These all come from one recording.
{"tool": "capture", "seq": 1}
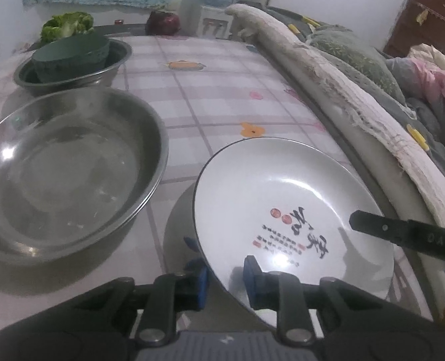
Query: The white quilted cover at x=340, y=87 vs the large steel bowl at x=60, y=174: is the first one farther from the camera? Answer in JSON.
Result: {"result": true}
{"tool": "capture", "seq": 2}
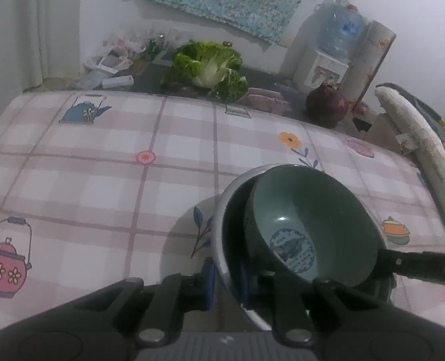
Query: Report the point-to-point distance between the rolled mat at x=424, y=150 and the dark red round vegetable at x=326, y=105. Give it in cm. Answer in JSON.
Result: {"result_cm": 27.5}
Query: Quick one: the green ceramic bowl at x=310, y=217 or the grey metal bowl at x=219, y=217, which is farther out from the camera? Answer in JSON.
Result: {"result": "green ceramic bowl"}
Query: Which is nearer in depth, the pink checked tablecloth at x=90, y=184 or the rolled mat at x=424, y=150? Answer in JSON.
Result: {"result": "pink checked tablecloth"}
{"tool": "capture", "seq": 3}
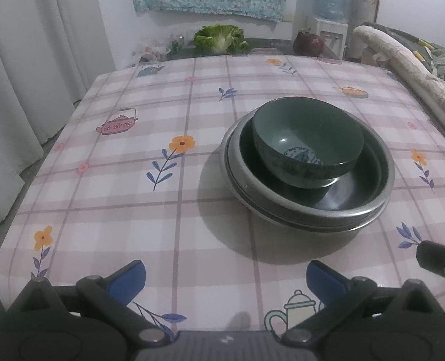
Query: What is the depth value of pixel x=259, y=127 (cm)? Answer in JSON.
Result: {"result_cm": 25.0}
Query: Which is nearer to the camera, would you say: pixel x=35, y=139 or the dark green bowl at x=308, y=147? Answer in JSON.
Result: {"result": "dark green bowl at x=308, y=147"}
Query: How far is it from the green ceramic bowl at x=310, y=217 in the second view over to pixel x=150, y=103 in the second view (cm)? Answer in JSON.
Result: {"result_cm": 25.6}
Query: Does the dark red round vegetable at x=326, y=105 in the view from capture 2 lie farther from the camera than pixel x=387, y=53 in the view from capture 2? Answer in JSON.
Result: {"result": false}
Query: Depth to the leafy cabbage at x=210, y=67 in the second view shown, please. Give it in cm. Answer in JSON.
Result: {"result_cm": 45.3}
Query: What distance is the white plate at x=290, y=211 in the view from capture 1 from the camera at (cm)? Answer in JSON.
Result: {"result_cm": 20.9}
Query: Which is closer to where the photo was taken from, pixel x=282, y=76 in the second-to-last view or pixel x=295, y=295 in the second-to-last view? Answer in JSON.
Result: {"result": "pixel x=295, y=295 in the second-to-last view"}
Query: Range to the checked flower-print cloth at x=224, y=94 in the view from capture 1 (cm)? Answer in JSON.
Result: {"result_cm": 34.4}
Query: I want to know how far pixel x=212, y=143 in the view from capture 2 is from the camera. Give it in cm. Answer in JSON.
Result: {"result_cm": 29.8}
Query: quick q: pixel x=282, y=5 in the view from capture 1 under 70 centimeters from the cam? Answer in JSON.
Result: {"result": false}
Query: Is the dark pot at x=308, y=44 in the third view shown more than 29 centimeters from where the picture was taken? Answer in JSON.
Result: {"result": true}
